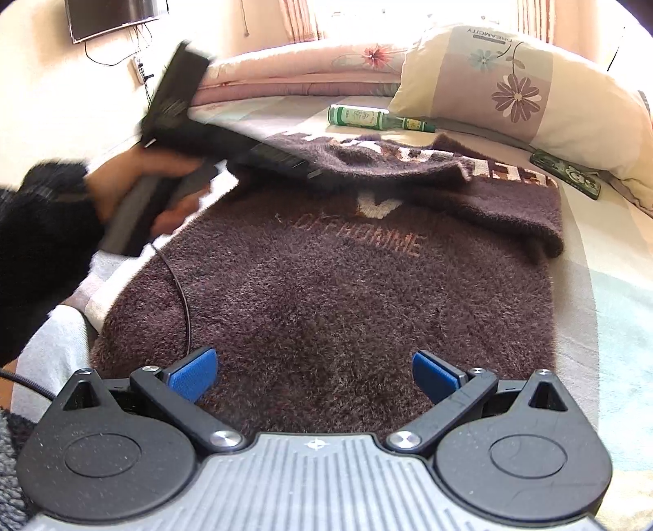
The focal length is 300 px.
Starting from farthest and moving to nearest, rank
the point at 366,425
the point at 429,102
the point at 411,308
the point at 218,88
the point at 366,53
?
the point at 218,88, the point at 366,53, the point at 429,102, the point at 411,308, the point at 366,425

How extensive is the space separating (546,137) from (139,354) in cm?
82.9

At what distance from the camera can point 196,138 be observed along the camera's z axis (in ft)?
0.689

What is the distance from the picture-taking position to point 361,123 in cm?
64.1

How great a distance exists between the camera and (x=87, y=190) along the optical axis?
0.661 ft

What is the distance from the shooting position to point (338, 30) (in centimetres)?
203.9

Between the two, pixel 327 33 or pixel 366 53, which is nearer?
pixel 366 53

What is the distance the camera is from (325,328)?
0.271 meters

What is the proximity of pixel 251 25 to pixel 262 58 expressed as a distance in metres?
1.967

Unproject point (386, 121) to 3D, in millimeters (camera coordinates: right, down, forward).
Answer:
(164, -368, 625)

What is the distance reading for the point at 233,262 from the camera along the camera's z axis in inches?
13.88

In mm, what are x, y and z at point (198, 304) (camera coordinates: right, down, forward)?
(-128, 26, 313)

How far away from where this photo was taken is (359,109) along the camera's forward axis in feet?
2.072

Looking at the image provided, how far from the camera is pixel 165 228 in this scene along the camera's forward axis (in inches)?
9.79

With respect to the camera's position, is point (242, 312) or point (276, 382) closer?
point (276, 382)

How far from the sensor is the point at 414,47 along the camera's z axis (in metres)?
0.597

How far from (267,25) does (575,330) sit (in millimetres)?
3134

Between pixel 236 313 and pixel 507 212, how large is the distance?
13.55 inches

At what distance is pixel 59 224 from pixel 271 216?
0.897ft

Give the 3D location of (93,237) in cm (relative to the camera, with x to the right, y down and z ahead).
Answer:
(-20.1, -3.9, 22.0)

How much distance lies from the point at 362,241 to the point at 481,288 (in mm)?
144

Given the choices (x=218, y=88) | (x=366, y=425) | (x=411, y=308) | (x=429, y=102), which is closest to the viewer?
(x=366, y=425)

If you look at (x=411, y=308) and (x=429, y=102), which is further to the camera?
(x=429, y=102)
